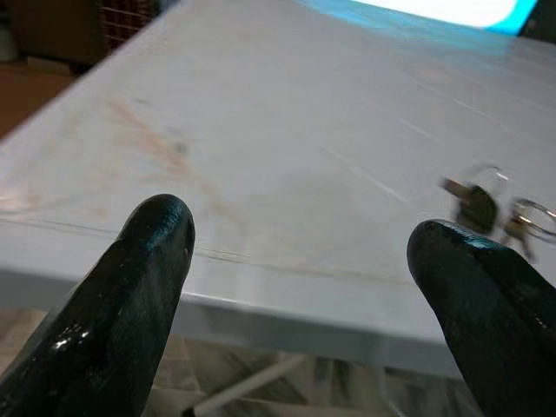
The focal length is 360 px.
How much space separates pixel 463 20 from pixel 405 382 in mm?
923

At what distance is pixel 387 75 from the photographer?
18.45 inches

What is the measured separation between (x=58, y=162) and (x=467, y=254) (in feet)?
0.85

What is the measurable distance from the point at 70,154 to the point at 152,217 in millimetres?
205

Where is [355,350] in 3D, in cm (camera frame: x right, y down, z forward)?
(4.0, 7.6, 19.1)

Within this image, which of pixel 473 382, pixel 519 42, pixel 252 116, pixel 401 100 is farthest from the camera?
pixel 519 42

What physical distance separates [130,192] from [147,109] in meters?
0.11

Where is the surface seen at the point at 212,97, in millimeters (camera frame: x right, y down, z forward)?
(-68, -111, 345)

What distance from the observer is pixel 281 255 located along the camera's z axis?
21.5cm

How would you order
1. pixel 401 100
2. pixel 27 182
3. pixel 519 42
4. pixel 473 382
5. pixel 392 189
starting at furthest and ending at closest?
pixel 519 42 > pixel 401 100 > pixel 392 189 > pixel 27 182 > pixel 473 382

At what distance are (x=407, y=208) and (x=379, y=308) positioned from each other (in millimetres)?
98

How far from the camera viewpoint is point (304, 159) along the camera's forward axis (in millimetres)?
293

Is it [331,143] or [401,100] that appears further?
[401,100]

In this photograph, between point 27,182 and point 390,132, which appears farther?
point 390,132

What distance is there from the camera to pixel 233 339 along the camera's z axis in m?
0.19

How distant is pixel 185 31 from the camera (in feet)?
1.53

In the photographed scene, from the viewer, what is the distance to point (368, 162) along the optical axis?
0.996 ft

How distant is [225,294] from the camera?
0.19m

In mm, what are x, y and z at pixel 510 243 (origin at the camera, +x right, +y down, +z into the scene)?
(165, 24, 252)

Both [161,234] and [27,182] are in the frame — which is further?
[27,182]

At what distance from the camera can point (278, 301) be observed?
192mm

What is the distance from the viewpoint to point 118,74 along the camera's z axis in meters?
0.35

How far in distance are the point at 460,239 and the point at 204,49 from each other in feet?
1.39
